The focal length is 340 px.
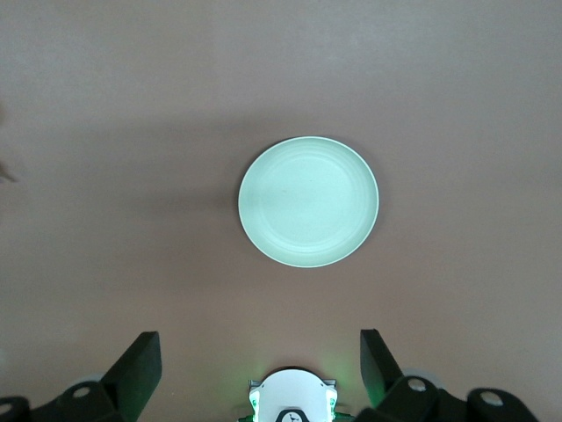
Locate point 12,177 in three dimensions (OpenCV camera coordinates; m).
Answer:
(-0.459, -0.060, 0.571)

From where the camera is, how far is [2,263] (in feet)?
2.08

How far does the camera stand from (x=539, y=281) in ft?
2.02

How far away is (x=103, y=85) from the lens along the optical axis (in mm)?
511

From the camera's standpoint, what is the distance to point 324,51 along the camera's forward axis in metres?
0.48

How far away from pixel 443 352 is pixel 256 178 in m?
0.52

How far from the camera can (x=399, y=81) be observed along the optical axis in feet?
1.63

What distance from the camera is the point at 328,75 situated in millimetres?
497

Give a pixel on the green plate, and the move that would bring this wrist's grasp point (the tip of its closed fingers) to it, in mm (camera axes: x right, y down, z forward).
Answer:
(308,200), offset (53, -79, 401)

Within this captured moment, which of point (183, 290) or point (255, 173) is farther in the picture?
point (183, 290)

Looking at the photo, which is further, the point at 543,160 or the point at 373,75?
the point at 543,160

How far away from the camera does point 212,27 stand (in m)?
0.48

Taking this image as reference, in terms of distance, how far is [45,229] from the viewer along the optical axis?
0.61 metres

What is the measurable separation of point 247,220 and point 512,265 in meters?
0.48

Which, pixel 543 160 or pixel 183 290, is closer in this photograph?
pixel 543 160

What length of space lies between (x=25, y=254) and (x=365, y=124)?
0.65 meters

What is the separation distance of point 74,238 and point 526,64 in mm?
783

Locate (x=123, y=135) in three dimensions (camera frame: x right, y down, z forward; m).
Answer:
(-0.255, -0.122, 0.539)
